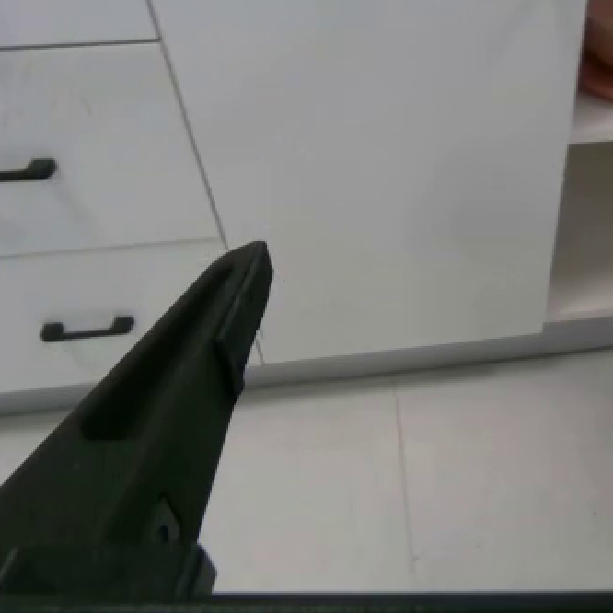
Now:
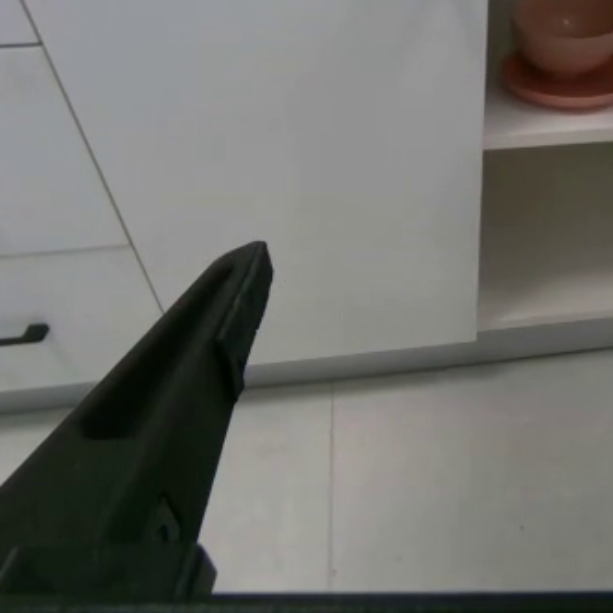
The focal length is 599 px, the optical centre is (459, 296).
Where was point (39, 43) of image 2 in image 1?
[158, 39]
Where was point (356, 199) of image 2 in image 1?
[442, 193]
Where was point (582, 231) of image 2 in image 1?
out of view
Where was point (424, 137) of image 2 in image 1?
[512, 132]
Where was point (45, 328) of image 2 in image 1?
[130, 320]
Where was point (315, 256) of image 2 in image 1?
[397, 249]
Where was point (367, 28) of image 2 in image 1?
[468, 26]
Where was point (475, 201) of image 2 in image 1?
[555, 195]
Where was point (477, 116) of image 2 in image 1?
[564, 112]
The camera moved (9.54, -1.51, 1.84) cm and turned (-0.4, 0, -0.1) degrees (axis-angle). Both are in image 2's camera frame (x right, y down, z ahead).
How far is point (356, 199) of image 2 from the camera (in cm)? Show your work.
Same point in image 1: (442, 193)
Lens distortion: small
Corrected for the turn = (442, 193) rotated by (0.4, 0, 0.1) degrees = (442, 189)
Disparity in x = 442 - 356 = 86 px
Pixels from centre = 442 - 459 = -17 px
Depth = (focal length * move right - pixels from centre * move ahead) / disparity = (599 * 9.54 - (-17) * 1.84) / 86 = (5714.46 - (-31.28)) / 86 = 5745.74 / 86 = 66.8 cm
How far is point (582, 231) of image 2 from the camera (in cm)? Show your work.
Same point in image 1: out of view, so can't triangulate
Depth: about 96.8 cm
